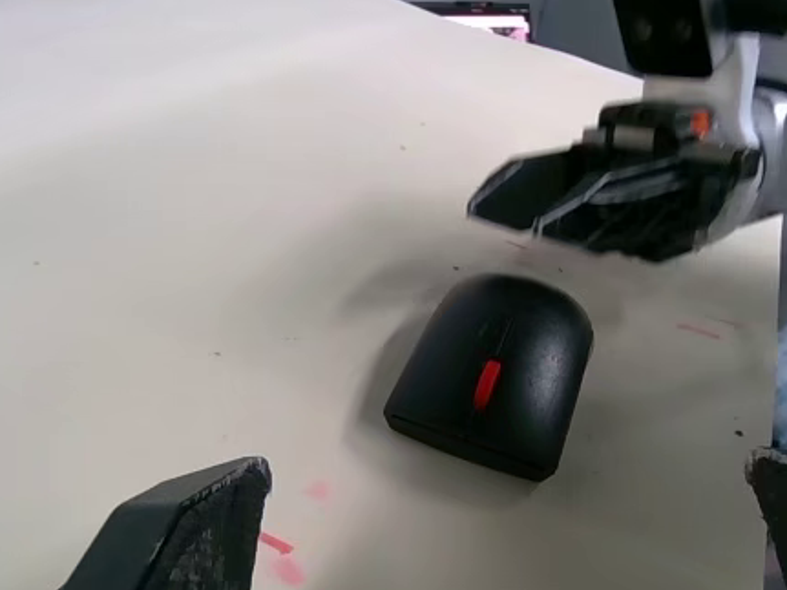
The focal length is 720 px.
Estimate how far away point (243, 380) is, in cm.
24.6
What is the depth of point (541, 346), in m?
0.247
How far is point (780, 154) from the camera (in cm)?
30.8
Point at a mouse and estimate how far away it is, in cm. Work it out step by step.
Pixel: (492, 377)
Opposite edges: (416, 342), (577, 395)
Span in the image = √((577 - 416)² + (395 - 342)²) = 169 px
True span ≈ 5.9 cm
Depth = focal length · true span / span in the image = 720 · 5.9 / 169 = 25.1 cm
